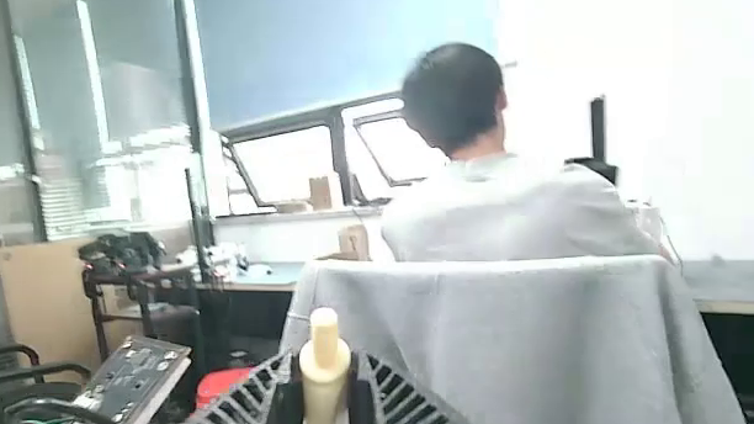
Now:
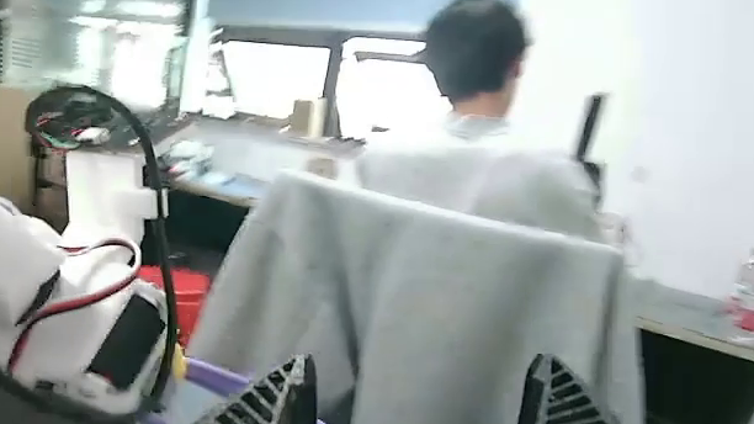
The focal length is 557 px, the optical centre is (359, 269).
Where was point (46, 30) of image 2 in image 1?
[76, 179]
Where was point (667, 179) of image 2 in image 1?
[696, 154]
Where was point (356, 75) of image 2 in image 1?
[360, 141]
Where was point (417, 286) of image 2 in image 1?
[467, 344]
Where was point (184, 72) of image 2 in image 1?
[205, 181]
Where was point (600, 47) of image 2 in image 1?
[588, 48]
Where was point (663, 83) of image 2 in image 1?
[662, 63]
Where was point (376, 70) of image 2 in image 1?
[376, 131]
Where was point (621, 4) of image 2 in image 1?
[596, 3]
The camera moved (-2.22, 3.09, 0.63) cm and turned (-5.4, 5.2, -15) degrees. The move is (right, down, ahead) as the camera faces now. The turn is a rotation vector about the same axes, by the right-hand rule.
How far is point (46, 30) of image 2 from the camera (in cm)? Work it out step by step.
Match in image 1: (76, 179)
Lens distortion: small
Without the rotation = (76, 179) rotated by (5.4, -5.2, 15) degrees = (44, 35)
Parallax in y = 35 − 30 = 5 px, too small to triangulate
Depth by eye ≈ 279.9 cm
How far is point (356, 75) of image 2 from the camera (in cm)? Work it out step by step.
Match in image 1: (360, 141)
Lens distortion: small
Without the rotation = (360, 141) rotated by (5.4, -5.2, 15) degrees = (350, 83)
Parallax in y = 83 − 75 = 8 px, too small to triangulate
Depth by eye ≈ 243.5 cm
